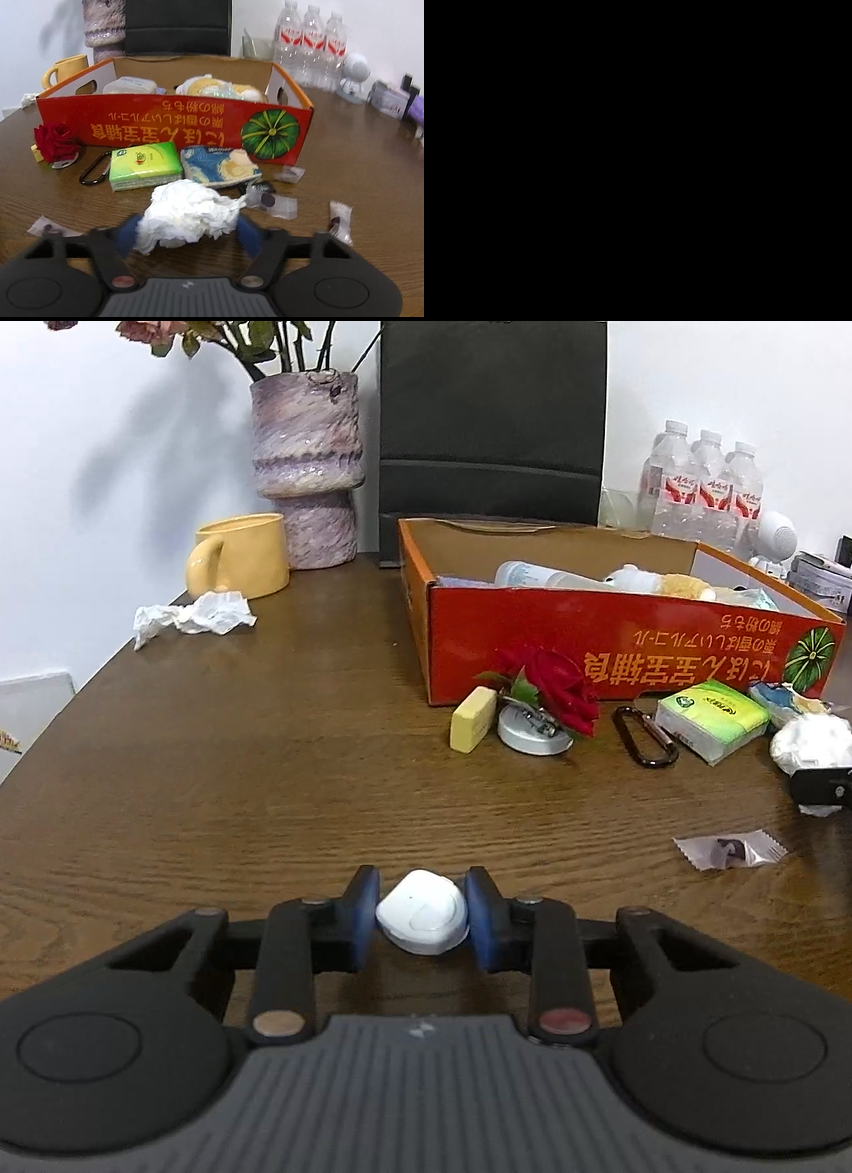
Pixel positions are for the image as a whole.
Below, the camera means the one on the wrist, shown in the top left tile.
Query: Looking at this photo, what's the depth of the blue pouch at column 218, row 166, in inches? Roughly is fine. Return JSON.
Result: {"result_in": 8}
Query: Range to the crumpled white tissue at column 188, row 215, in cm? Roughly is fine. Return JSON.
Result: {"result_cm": 12}
